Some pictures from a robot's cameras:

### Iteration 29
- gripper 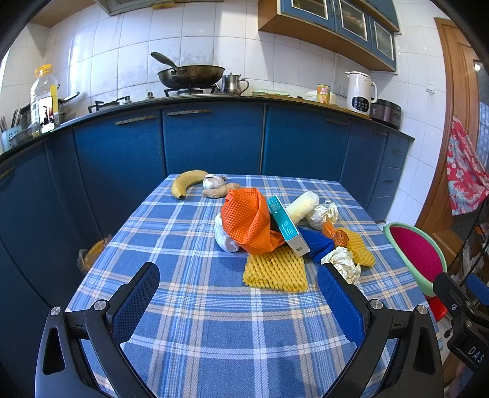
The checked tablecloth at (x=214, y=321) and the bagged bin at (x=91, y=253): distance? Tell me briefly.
I'd say 76.5 cm.
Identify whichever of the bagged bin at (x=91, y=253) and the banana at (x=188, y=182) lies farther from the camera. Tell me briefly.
The bagged bin, it's more distant.
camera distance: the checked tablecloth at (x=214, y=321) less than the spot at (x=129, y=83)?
yes

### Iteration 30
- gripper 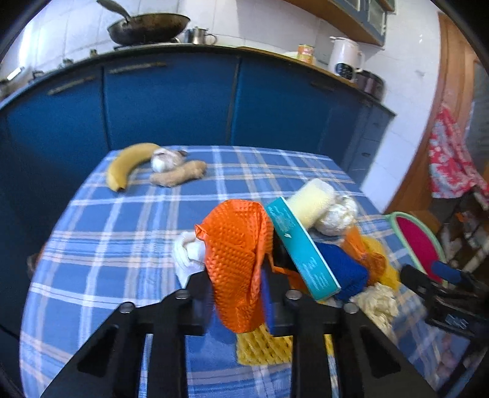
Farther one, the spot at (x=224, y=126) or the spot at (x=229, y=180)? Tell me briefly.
The spot at (x=224, y=126) is more distant.
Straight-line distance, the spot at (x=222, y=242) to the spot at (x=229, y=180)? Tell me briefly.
About 21.7 cm.
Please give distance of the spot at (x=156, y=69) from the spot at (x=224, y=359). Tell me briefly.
My estimate is 57.2 cm.

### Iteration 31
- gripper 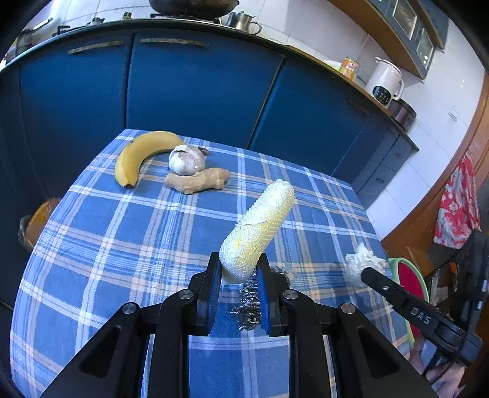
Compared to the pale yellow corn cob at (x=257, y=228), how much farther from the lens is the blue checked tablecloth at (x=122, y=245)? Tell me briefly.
It's 5.9 cm farther away.
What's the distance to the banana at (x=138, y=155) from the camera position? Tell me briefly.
Around 23.2 cm.
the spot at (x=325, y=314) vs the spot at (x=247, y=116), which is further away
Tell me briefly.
The spot at (x=247, y=116) is deeper.

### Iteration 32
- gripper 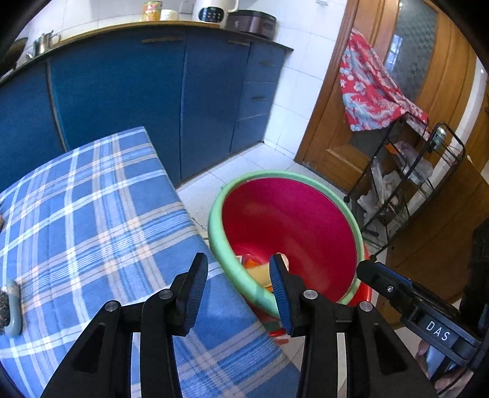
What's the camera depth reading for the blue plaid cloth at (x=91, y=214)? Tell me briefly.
I'd estimate 17.3 cm.
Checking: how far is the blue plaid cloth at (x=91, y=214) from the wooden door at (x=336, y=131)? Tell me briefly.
125.1 cm
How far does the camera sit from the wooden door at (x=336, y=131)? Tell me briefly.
That's 101.1 cm.

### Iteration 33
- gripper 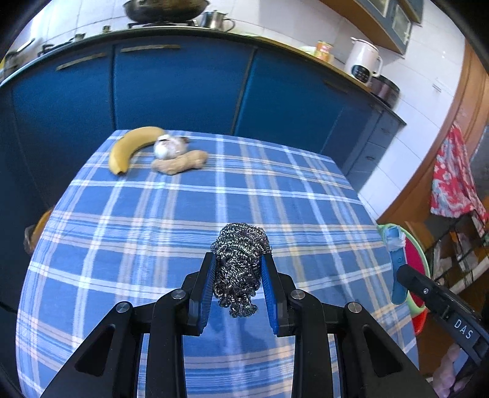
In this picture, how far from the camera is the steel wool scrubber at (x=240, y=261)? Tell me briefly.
Its depth is about 11.3 cm.
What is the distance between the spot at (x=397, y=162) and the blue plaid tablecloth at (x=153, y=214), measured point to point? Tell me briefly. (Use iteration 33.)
Close to 153.4 cm.
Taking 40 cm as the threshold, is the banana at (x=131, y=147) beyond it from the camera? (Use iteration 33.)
no
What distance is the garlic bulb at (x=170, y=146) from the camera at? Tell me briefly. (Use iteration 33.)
Maybe 27.4 cm.
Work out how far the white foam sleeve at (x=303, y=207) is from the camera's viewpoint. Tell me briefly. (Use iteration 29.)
It's roughly 32.5 cm from the lens.
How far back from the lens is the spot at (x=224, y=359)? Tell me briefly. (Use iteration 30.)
11.4 cm, roughly.
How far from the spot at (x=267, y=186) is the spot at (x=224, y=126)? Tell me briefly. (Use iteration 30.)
It's about 35.6 cm.
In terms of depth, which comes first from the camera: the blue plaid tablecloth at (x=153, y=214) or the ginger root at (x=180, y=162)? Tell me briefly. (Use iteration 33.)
It's the blue plaid tablecloth.
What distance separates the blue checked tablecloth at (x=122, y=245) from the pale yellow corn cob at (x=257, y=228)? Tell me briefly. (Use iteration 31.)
That's roughly 14.8 cm.
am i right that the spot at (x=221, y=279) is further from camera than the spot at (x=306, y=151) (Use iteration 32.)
no
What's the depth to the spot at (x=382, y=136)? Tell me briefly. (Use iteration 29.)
I'd say 83.6 cm.
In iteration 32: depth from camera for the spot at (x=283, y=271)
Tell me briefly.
I'd say 9.7 cm.
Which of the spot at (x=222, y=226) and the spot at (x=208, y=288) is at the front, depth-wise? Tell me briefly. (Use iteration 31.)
The spot at (x=208, y=288) is closer to the camera.
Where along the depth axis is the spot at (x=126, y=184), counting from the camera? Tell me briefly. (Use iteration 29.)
I'd say 64.0 cm.
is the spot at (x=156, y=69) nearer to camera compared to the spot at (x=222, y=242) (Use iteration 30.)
no
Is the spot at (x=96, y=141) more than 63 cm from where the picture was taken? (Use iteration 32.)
no
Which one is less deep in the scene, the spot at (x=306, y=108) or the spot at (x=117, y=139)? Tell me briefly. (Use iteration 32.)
The spot at (x=117, y=139) sits closer.
